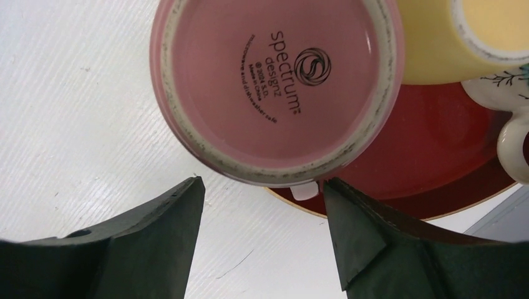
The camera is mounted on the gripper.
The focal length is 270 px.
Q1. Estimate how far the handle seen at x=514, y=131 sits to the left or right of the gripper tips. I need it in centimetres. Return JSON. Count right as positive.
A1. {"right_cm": 18.2}

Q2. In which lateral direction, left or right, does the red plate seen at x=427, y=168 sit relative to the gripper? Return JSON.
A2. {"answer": "right"}

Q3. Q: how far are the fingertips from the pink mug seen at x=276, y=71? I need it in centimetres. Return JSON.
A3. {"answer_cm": 6.7}

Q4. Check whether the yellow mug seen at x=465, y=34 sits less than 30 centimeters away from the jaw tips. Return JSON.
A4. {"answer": true}

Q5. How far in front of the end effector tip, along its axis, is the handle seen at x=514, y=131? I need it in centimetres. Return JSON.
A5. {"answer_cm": 5.4}

